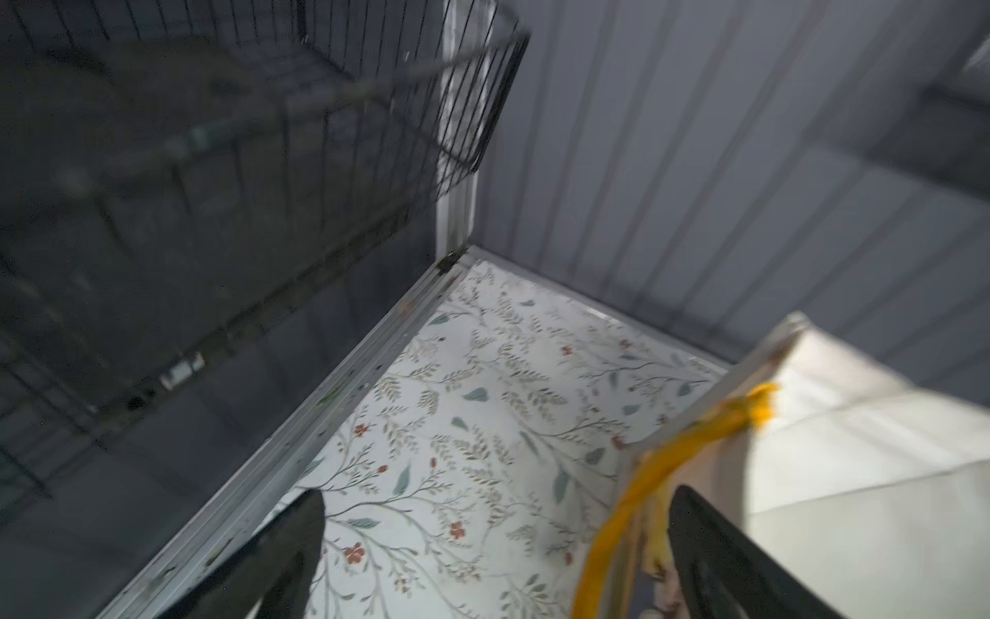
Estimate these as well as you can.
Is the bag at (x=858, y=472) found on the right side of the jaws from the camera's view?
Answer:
Yes
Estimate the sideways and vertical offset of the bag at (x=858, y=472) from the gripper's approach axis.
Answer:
Right 255 mm, down 117 mm
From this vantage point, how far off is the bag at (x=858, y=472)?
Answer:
243 mm
